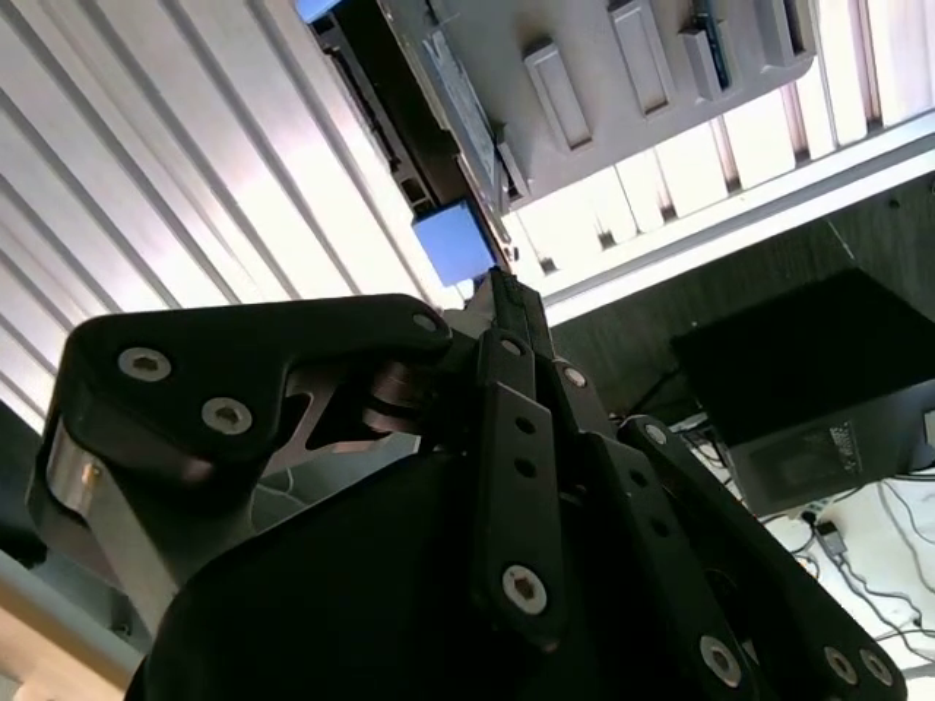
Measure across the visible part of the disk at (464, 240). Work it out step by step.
True span ~ 2.2 cm
Edge pixels: (428, 259), (485, 231)
Span in the image = sqrt((485 - 428)**2 + (259 - 231)**2) = 64 px
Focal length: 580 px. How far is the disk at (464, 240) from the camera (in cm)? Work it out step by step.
Depth = focal length * true span / span in the image = 580 * 2.2 / 64 = 19.9 cm
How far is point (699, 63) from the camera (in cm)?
28.5
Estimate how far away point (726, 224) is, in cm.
35.3
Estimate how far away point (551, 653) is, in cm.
6.2
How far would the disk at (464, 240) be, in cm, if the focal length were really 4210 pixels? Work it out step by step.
Depth = focal length * true span / span in the image = 4210 * 2.2 / 64 = 144.7 cm
